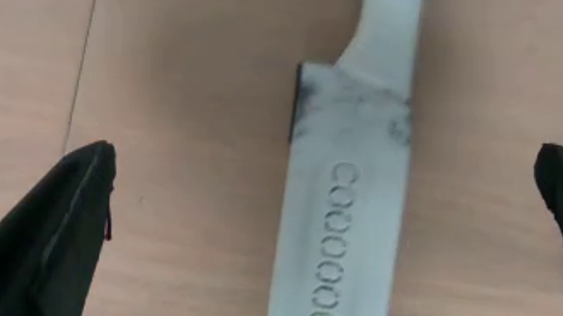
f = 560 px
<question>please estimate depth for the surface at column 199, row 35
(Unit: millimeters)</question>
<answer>Roughly 219 millimeters.</answer>
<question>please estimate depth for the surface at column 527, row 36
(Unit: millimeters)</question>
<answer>Roughly 211 millimeters.</answer>
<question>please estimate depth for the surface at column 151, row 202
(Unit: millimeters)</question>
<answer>Roughly 215 millimeters.</answer>
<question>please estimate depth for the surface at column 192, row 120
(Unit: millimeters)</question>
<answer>Roughly 217 millimeters.</answer>
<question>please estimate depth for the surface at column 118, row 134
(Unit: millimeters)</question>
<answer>Roughly 218 millimeters.</answer>
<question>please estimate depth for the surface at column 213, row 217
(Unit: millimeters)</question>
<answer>Roughly 214 millimeters.</answer>
